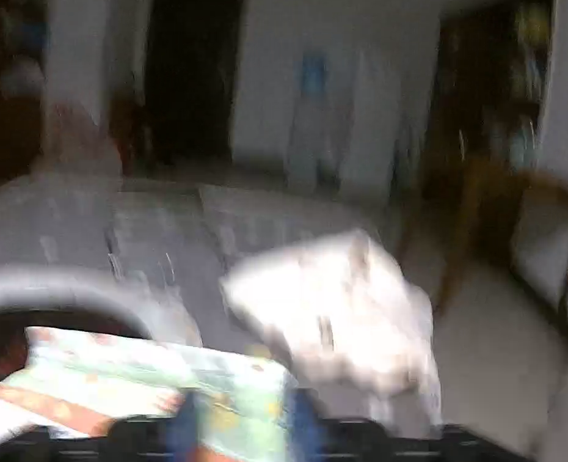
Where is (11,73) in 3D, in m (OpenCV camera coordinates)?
(-2.320, -1.465, 3.284)

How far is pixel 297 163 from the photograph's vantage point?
476.8 cm

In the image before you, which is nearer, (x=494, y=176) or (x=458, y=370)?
(x=458, y=370)

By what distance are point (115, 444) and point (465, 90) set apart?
4366 millimetres

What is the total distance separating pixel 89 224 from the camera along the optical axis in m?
0.655

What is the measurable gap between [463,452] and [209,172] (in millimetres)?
4678

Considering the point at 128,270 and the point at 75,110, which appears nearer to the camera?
the point at 128,270

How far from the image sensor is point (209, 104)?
472.2 cm

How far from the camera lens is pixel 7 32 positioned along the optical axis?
3024 millimetres

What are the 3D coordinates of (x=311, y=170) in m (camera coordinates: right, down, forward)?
(0.296, -0.637, 4.772)

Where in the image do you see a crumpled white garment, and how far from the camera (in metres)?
[342, 318], 0.404 metres

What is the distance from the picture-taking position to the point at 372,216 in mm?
3836

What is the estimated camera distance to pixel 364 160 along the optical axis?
4.426 m

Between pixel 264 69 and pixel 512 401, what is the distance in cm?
405.7

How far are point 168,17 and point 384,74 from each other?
233.5 centimetres

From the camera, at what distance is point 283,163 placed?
16.047 ft

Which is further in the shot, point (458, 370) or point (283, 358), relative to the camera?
point (458, 370)

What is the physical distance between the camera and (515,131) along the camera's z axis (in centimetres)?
243.1
